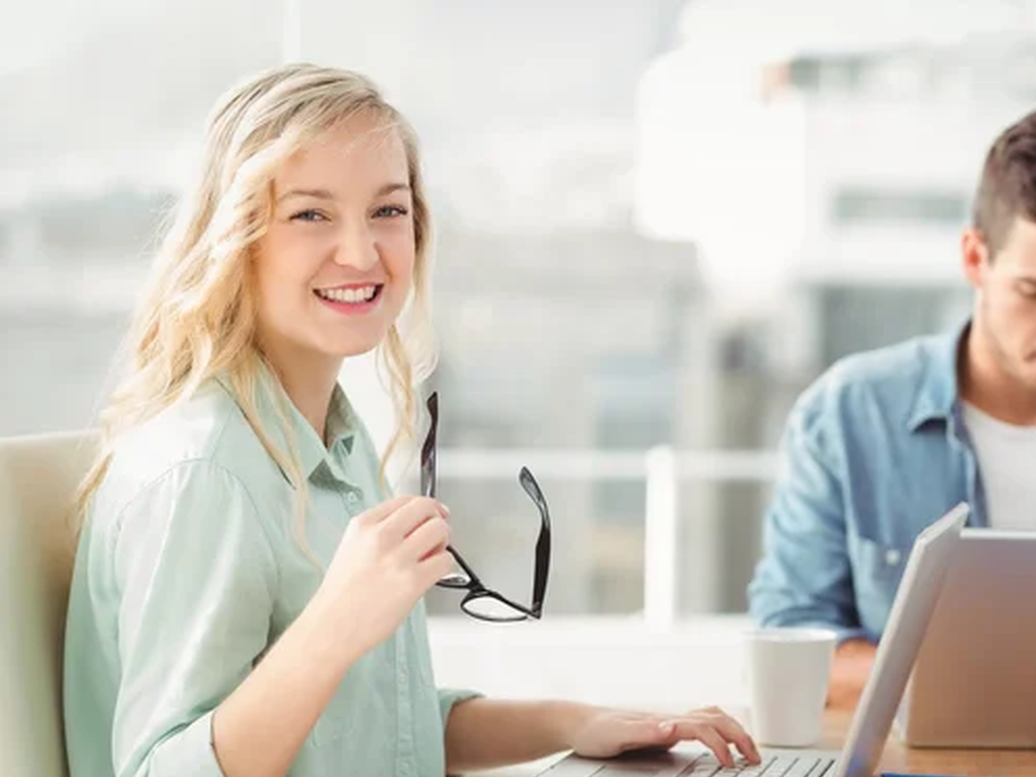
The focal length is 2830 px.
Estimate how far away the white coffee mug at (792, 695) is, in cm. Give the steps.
Edges: (792, 629), (792, 747)
Physical size ≈ 10.3 cm
Size in the image = 747 − 629 = 118 px
Depth = focal length × physical size ÷ size in the image = 2830 × 10.3 ÷ 118 = 247.0 cm
